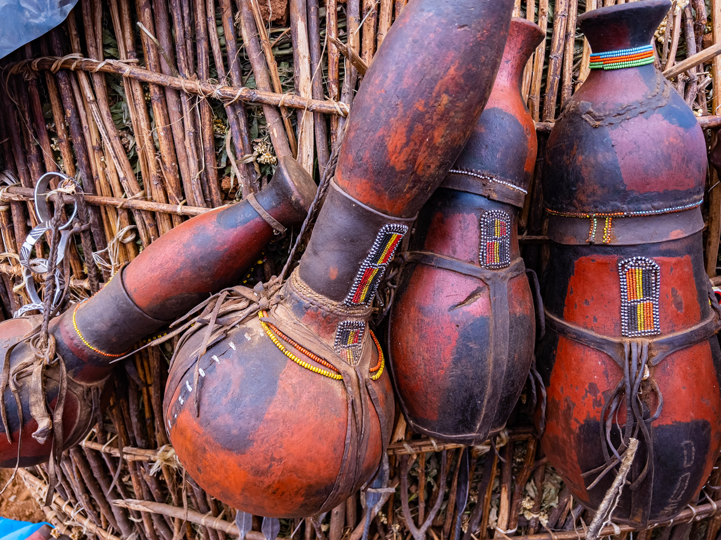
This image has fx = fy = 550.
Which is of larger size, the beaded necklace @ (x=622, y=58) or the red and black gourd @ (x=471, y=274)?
red and black gourd
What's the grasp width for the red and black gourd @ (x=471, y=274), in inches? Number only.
4.0
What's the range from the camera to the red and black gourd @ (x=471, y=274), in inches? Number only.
17.4
